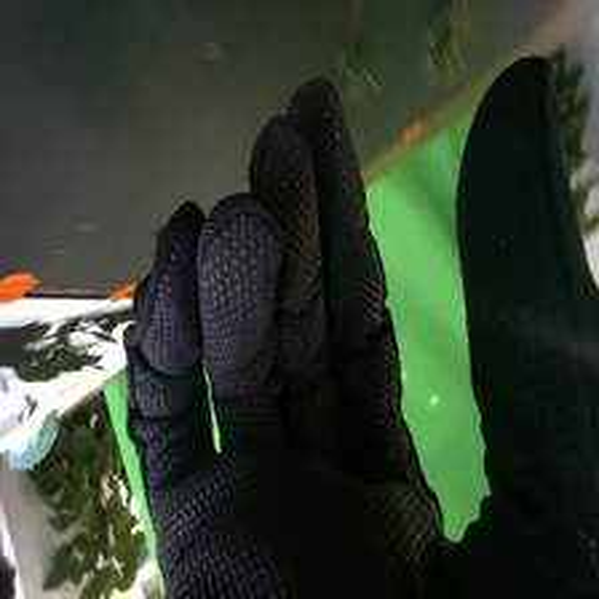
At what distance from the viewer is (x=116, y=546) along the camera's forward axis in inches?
112.39

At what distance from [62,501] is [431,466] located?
3.089m

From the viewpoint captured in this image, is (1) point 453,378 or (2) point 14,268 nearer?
(2) point 14,268

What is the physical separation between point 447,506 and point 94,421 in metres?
2.974

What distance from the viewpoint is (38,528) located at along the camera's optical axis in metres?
2.588

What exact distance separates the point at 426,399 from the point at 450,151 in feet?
1.991

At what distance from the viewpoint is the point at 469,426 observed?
130.0 cm

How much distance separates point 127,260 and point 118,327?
9.5 cm

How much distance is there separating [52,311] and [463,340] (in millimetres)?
1409

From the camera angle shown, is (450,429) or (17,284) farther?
(450,429)

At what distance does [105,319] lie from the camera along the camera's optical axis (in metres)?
0.236

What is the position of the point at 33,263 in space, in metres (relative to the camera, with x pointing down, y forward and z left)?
(-0.009, 0.144, 0.129)

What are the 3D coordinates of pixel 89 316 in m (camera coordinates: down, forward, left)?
(0.008, 0.217, 0.154)

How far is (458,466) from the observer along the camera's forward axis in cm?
128.3

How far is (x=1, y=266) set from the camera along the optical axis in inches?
5.26

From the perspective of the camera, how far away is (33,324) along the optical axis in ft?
0.591

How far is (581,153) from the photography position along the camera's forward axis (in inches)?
93.27

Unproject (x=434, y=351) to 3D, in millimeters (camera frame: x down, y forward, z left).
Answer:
(131, 1290, -565)

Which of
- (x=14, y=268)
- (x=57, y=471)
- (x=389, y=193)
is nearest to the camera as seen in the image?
(x=14, y=268)

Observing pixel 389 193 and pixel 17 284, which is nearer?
pixel 17 284

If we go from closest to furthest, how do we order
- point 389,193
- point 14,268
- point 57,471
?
point 14,268 → point 389,193 → point 57,471

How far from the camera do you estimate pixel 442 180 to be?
128.5cm

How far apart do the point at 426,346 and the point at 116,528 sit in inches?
118.34
